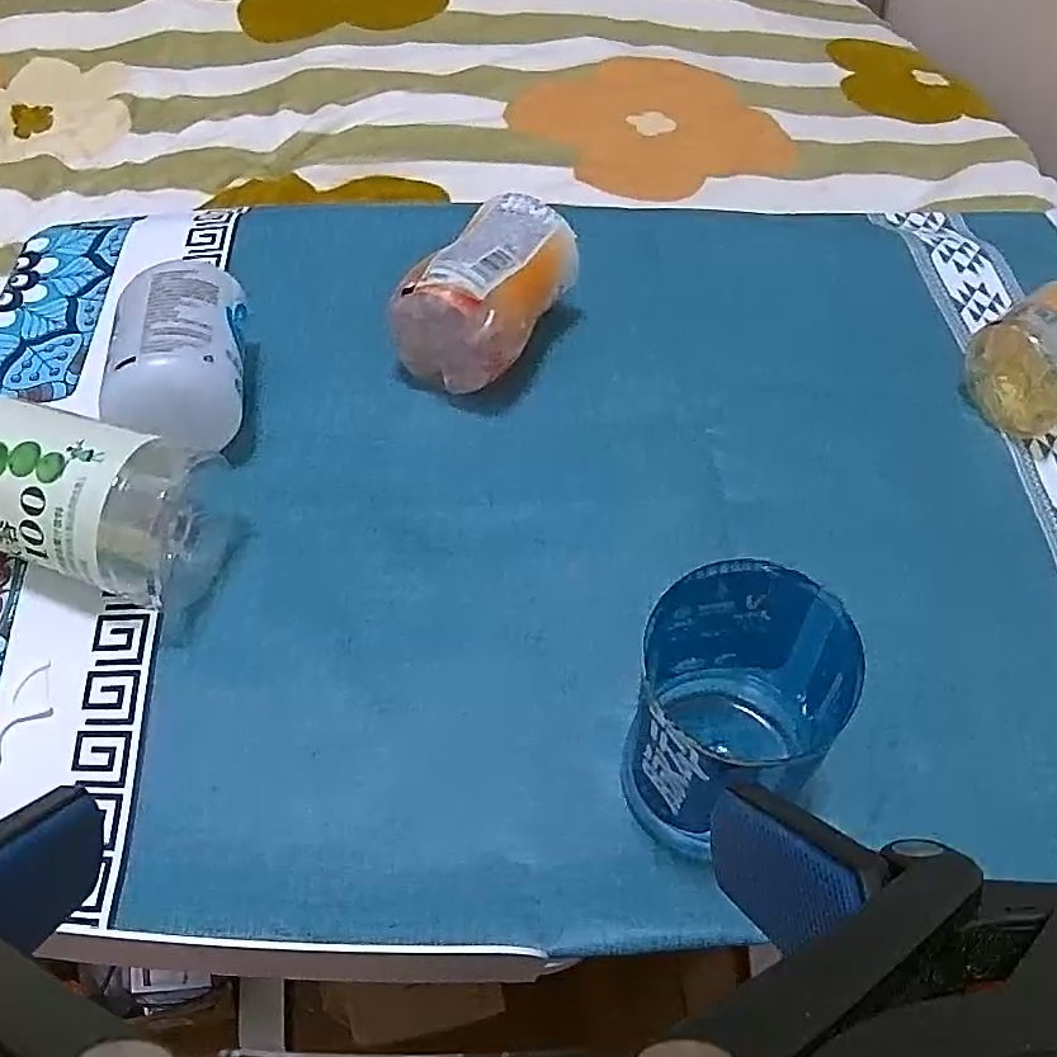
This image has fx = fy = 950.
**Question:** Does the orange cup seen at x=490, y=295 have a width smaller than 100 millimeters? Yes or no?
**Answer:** Yes.

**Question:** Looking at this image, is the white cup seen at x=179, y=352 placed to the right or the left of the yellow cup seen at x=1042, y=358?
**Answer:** left

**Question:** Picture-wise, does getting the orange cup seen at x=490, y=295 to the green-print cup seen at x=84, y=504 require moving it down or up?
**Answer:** down

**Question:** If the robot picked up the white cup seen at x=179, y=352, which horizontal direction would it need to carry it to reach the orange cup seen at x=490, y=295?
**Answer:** right

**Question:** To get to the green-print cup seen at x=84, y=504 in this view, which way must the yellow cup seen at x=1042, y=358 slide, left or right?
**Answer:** left

